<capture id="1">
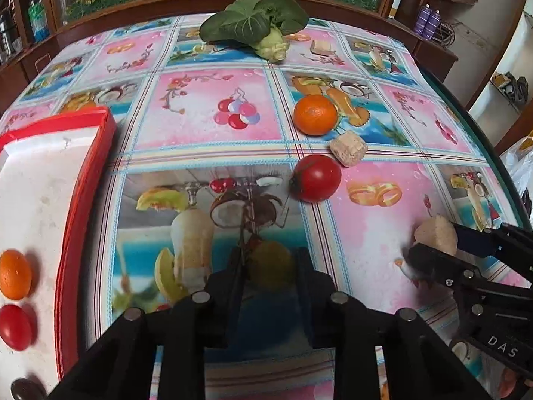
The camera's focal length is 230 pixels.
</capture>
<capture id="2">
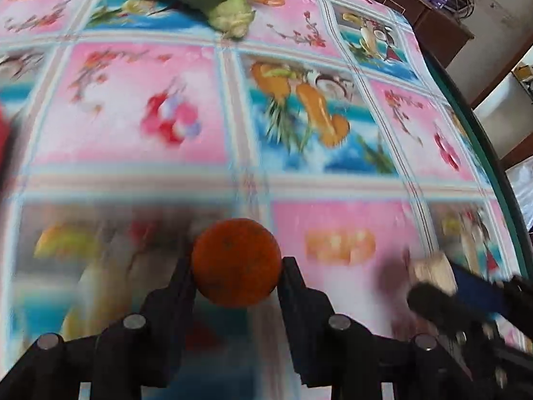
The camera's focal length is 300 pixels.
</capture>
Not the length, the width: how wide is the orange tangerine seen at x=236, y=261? 3.4 cm
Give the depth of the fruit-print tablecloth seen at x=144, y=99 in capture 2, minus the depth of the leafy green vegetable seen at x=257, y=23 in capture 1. -3.4 cm
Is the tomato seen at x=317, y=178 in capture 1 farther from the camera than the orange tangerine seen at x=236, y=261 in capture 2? yes
